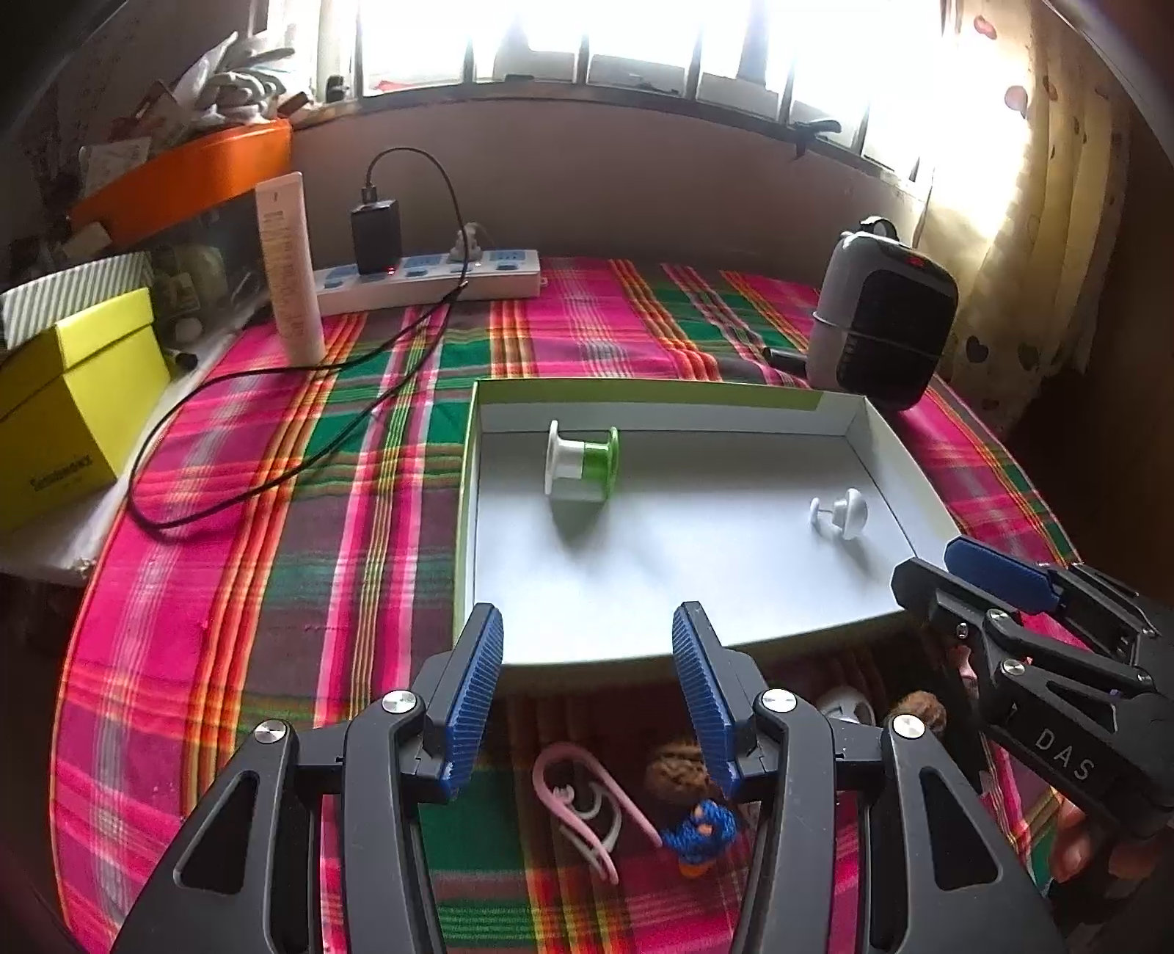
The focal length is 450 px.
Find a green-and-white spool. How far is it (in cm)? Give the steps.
Location: (585, 461)
Endpoints: (546, 457), (617, 464)
Size in pixels = √((617 − 546)² + (464 − 457)²) = 71 px
Actual size ≈ 3.0 cm
Depth = focal length × actual size / size in pixels = 450 × 3.0 / 71 = 19.0 cm
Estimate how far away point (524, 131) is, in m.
0.404
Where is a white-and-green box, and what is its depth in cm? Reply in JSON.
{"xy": [723, 468], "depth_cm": 23.8}
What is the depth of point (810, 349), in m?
0.295
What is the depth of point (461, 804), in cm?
12.1
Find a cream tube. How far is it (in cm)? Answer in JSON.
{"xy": [283, 230], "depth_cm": 20.8}
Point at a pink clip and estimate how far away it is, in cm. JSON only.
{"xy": [560, 803], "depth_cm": 11.3}
